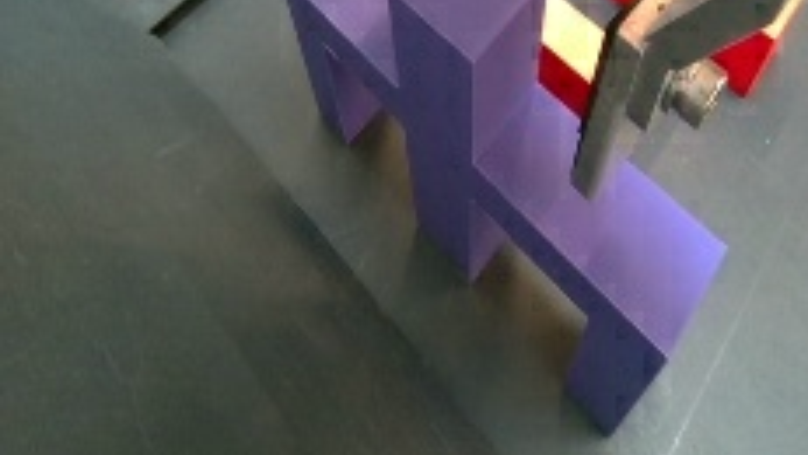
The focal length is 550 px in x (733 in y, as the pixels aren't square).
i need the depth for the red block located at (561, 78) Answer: 8.9 inches
